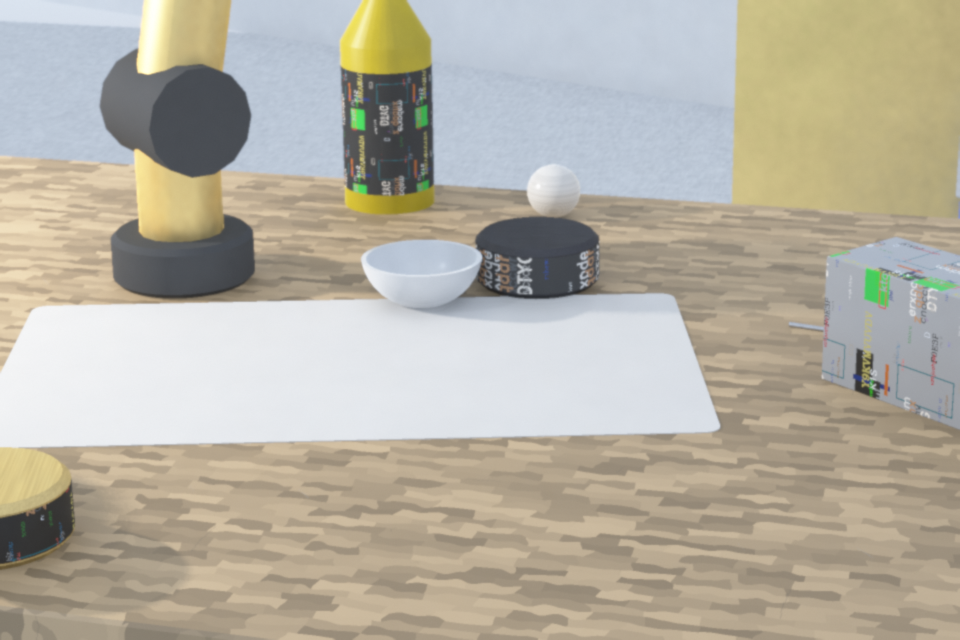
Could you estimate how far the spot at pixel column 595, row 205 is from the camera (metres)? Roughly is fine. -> around 1.7 m
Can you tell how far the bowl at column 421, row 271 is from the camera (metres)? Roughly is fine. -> around 1.5 m
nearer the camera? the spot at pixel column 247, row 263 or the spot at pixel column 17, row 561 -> the spot at pixel column 17, row 561
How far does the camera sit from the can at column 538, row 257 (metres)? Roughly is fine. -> around 1.5 m
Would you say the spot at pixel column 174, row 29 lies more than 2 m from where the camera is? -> no
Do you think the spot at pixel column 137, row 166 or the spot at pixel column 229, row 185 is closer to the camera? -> the spot at pixel column 137, row 166
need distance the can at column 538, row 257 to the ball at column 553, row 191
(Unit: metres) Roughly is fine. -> around 0.2 m
